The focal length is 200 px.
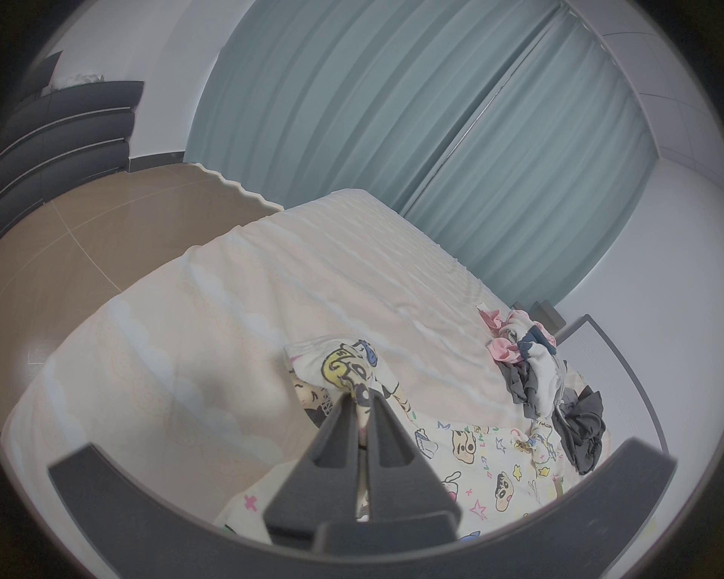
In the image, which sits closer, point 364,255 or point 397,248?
point 364,255

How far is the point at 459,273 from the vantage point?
775 millimetres

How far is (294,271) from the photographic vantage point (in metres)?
0.224

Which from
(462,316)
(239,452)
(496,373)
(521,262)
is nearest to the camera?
(239,452)

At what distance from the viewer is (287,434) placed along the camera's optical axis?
100mm

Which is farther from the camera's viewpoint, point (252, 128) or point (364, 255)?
point (252, 128)

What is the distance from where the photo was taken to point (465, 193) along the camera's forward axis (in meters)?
1.012

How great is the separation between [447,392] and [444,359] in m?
0.055

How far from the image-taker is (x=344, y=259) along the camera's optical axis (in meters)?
0.310

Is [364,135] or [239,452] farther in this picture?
[364,135]

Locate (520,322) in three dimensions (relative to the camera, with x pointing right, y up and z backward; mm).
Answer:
(447, -93, -448)

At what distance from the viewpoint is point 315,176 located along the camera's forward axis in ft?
3.607

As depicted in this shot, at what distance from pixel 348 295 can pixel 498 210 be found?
4.201 ft

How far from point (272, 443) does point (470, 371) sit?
0.977 ft

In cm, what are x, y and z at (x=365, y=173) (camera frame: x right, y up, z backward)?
(2.5, 68.3, -105.2)

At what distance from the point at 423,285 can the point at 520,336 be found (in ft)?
0.974

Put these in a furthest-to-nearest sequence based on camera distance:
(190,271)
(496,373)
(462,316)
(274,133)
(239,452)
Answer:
(274,133)
(462,316)
(496,373)
(190,271)
(239,452)

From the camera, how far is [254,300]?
164 millimetres

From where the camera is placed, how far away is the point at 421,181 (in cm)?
102.7

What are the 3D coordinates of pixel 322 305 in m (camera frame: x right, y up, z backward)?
(-0.041, -0.018, -0.208)

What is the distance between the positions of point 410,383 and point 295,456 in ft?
0.451

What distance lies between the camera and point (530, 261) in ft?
3.883

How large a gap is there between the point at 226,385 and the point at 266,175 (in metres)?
1.411
